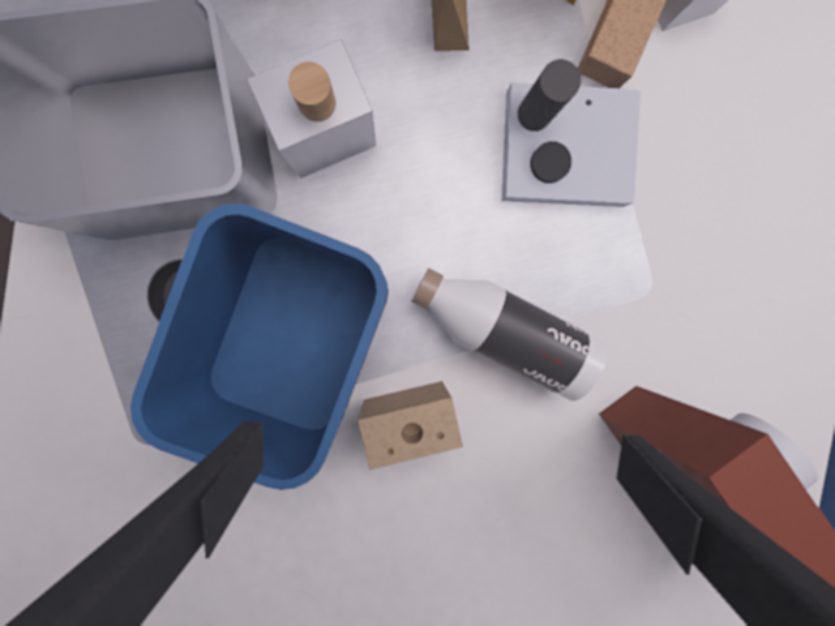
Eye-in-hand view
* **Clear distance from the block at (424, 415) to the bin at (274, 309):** 0.01 metres
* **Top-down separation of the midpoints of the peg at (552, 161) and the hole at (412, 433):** 0.23 metres
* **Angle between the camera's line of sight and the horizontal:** 86 degrees
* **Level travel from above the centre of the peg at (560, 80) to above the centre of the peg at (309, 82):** 0.16 metres
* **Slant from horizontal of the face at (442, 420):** 0 degrees
